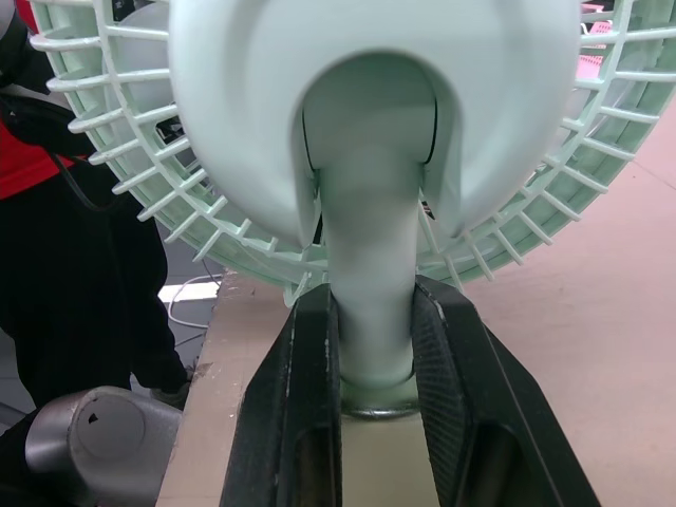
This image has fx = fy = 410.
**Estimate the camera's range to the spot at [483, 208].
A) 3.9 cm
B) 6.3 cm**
B)

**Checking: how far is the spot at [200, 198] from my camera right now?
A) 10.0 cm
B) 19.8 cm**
A)

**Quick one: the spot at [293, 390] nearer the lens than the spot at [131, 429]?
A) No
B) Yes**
B)

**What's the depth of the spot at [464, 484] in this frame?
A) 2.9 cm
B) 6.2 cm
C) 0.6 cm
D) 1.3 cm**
B)

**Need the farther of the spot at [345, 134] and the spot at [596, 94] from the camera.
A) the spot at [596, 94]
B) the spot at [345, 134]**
A)

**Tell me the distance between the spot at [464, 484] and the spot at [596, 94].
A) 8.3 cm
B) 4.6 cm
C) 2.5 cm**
A)

